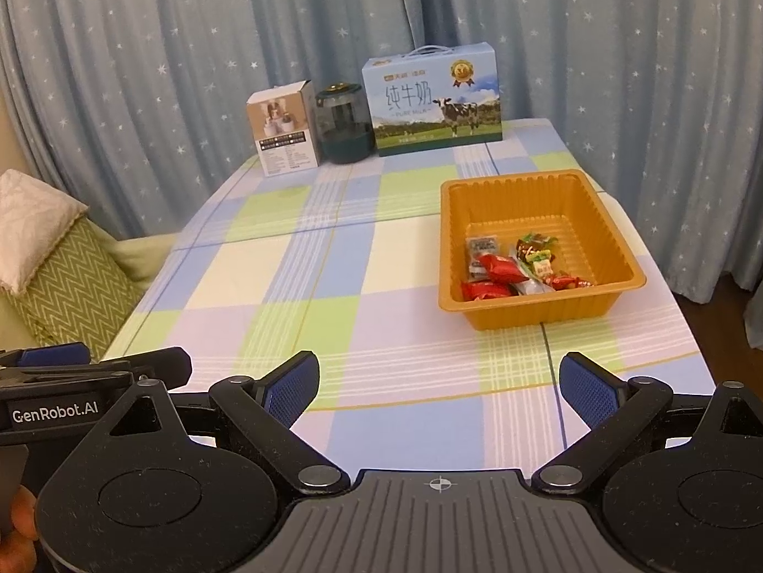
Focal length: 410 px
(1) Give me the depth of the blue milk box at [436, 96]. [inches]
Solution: 32.1
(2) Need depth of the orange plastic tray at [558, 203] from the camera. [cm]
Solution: 61.0
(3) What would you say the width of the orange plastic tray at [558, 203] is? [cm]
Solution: 21.7
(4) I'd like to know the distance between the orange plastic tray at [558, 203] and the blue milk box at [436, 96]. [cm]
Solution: 37.7
